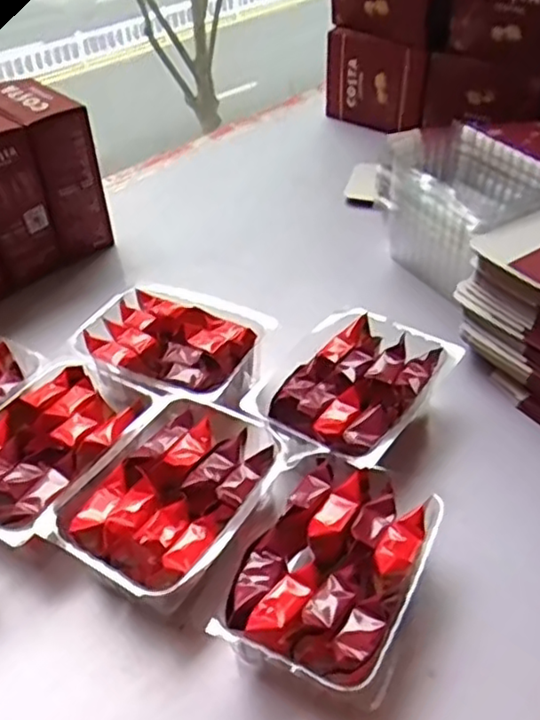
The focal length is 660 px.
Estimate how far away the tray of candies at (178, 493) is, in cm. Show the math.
Opposite edges: (233, 410), (103, 582)
Physical size ≈ 11.9 cm
Size in the image = √((233 − 103)² + (582 − 410)²) = 216 px
Depth = focal length × physical size / size in the image = 660 × 11.9 / 216 = 36.4 cm
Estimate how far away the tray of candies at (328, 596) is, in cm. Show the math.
Opposite edges: (380, 468), (302, 680)
Physical size ≈ 11.2 cm
Size in the image = √((380 − 302)² + (680 − 468)²) = 226 px
Depth = focal length × physical size / size in the image = 660 × 11.2 / 226 = 32.7 cm
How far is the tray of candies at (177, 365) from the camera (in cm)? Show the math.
Opposite edges: (81, 324), (255, 382)
Physical size ≈ 12.5 cm
Size in the image = √((255 − 81)² + (382 − 324)²) = 183 px
Depth = focal length × physical size / size in the image = 660 × 12.5 / 183 = 45.1 cm
